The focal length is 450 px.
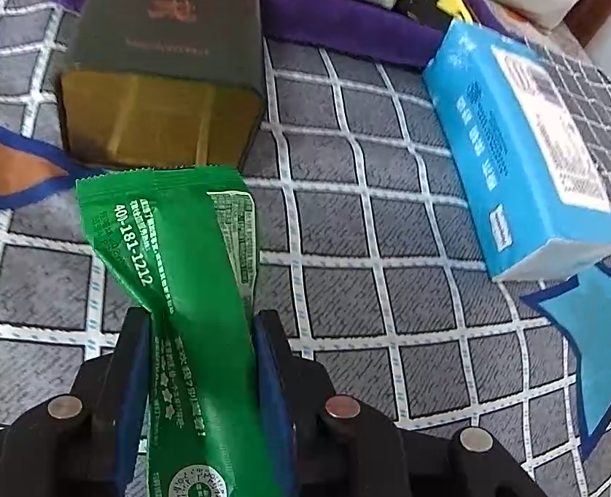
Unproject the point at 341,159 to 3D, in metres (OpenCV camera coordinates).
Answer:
(0.020, -0.046, 0.233)

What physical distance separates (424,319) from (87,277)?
0.504 ft

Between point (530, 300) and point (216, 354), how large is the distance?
21.4cm

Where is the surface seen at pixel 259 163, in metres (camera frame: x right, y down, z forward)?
(-0.022, -0.041, 0.215)

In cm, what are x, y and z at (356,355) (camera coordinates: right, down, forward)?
(2.3, 4.6, 19.1)

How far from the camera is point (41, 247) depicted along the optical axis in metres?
0.156

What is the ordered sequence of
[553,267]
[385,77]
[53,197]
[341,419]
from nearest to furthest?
1. [341,419]
2. [53,197]
3. [553,267]
4. [385,77]

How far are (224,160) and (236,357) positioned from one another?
105 mm

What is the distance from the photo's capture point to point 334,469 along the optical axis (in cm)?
7.3

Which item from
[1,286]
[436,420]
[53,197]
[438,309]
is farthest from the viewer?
[438,309]

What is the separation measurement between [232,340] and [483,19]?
0.368 metres

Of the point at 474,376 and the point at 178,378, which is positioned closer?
the point at 178,378

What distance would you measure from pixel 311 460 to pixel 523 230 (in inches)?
7.31

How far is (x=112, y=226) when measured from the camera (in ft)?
0.407

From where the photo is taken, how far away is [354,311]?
0.200m

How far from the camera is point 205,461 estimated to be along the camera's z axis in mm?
97

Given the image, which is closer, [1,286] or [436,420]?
[1,286]

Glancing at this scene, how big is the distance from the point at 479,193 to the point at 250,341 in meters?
0.188

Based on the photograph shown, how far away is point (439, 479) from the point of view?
0.074m

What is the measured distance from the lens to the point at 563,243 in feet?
0.676

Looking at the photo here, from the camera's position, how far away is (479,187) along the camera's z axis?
0.250 meters

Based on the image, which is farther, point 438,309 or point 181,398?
point 438,309

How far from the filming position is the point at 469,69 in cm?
24.9
